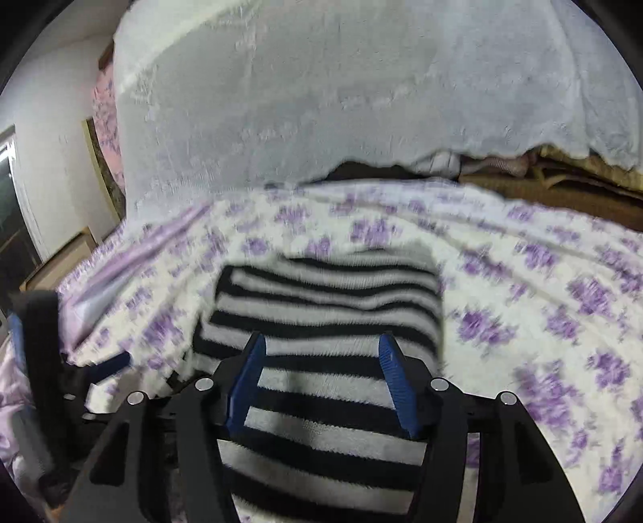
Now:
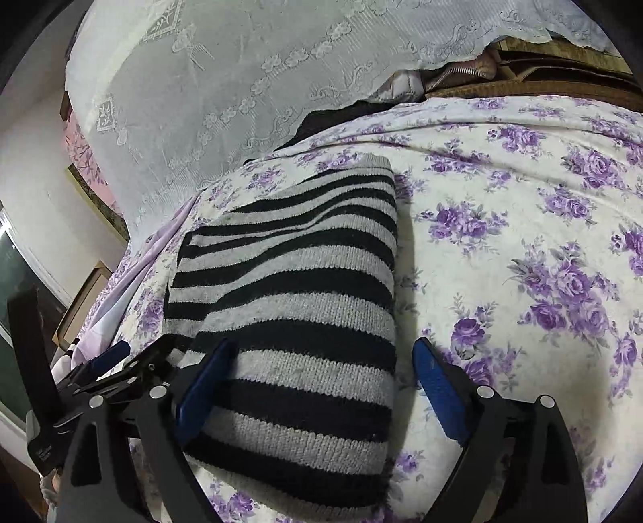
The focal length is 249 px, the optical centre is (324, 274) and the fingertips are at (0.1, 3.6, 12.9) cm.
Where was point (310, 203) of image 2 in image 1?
[363, 280]
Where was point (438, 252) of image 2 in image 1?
[462, 351]
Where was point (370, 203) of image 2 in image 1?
[425, 304]
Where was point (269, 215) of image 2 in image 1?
[319, 278]
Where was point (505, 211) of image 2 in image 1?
[516, 325]
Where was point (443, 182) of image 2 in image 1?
[471, 284]
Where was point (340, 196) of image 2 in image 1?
[396, 286]
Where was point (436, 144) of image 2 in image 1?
[470, 245]
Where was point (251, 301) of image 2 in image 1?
[323, 374]
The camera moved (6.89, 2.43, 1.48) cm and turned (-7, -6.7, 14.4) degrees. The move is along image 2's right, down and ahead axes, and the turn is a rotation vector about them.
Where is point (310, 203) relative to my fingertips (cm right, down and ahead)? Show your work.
Match in image 1: (363, 280)
Lens distortion: small
Corrected for the turn = (363, 280) rotated by (7, 6.7, -14.4) degrees = (390, 236)
Shift in x = 390 - 310 = 80 px
Pixels from centre = 390 - 324 = 66 px
Depth = (focal length * move right - pixels from centre * move ahead) / shift = (249 * 6.89 - 66 * 1.48) / 80 = (1715.61 - 97.68) / 80 = 1617.93 / 80 = 20.2 cm
Right of the camera ~ -1.1 cm
Down from the camera ~ -6.0 cm
Offset = (right, down, depth) - fingertips = (-1.1, -6.0, 20.2) - (0.1, 3.6, 12.9) = (-1.2, -9.6, 7.3) cm
Between the fingers? no
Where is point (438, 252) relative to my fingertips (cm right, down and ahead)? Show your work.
Match in image 1: (462, 351)
Lens distortion: too large to triangulate
Depth by eye ~ 14.8 cm
Right of the camera ~ 7.4 cm
Down from the camera ~ -1.5 cm
Offset = (right, down, depth) - fingertips = (7.4, -1.5, 14.8) - (0.1, 3.6, 12.9) = (7.3, -5.1, 1.9) cm
Between the fingers? no
